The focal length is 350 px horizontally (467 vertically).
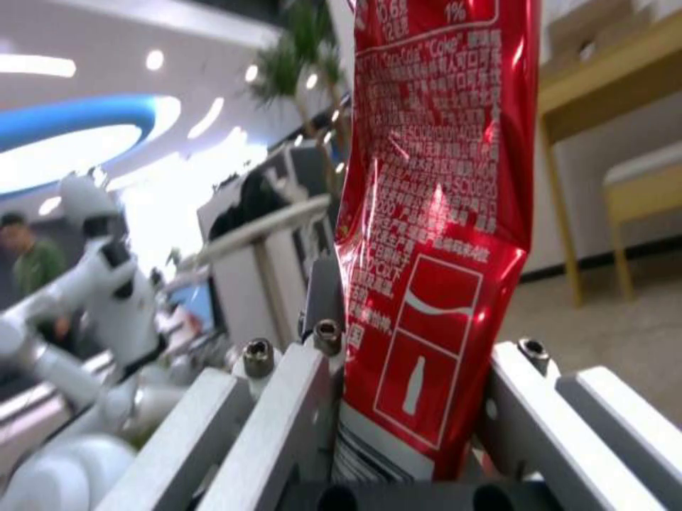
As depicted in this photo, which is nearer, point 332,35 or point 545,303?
point 545,303

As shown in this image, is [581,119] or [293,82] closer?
[581,119]

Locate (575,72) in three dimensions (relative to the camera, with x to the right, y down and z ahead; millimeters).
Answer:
(965, -571, 1422)

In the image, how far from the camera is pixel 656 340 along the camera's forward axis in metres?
1.137

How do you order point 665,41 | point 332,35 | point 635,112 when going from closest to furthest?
point 665,41 < point 635,112 < point 332,35

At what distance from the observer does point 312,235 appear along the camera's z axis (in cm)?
267.3

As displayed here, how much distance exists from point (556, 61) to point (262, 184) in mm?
1310

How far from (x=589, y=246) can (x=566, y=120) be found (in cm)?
51.9

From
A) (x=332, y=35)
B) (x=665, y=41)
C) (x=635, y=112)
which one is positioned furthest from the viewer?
(x=332, y=35)

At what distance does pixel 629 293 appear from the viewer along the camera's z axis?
140.9 centimetres

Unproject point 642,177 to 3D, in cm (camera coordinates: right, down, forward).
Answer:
(115.5, -22.5, 132.0)

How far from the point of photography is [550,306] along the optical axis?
65.43 inches

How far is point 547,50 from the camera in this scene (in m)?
1.481

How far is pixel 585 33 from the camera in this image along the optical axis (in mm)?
1388

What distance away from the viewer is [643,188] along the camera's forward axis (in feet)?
4.344

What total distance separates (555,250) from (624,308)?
571mm

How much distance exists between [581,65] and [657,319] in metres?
0.793

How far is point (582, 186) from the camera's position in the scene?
1.805 m

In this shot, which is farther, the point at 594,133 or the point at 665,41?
the point at 594,133

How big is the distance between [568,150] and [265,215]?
158.4 centimetres

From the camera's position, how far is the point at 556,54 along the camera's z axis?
4.776 feet

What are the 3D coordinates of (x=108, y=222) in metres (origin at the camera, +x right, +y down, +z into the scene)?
(-0.929, -0.099, 1.359)

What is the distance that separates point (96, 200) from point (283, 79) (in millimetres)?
1817
